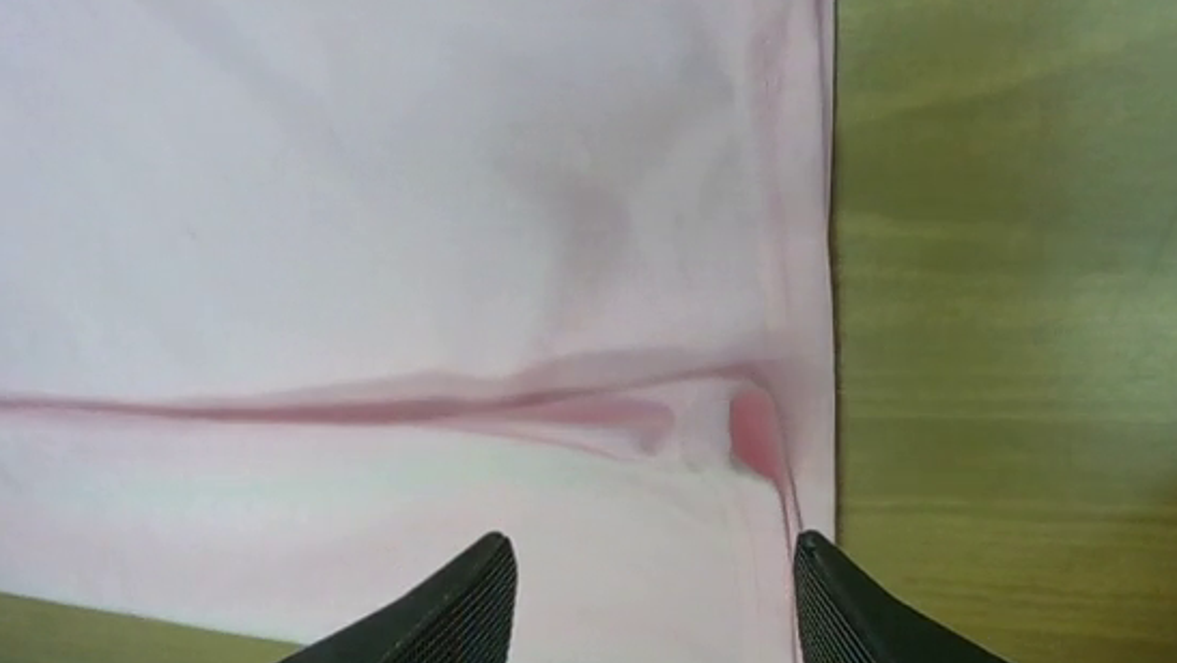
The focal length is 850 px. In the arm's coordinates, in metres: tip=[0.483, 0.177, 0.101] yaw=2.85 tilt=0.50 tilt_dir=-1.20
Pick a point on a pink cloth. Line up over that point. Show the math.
Pink cloth: at (407, 240)
Going straight down, the gripper lands at: (759, 374)
Error right in the image ≈ -0.098 m
Error up in the image ≈ 0.029 m
Image right, in the arm's axes = (cos(yaw), sin(yaw)) = (cos(2.85), sin(2.85)) = (-0.958, 0.287)
Image up, in the arm's axes = (-sin(yaw), cos(yaw)) = (-0.287, -0.958)
Move = error right × image right + error up × image up = -0.098 × (-0.958, 0.287) + 0.029 × (-0.287, -0.958) = (0.086, -0.056) m
New position = tip + move = (0.483, 0.177) + (0.086, -0.056) = (0.569, 0.121) m
Distance to move = √(0.086² + (-0.056)²) = 0.103 m
Lined up before the move (within 0.02 m)? 0.103 ≥ 0.02, so no
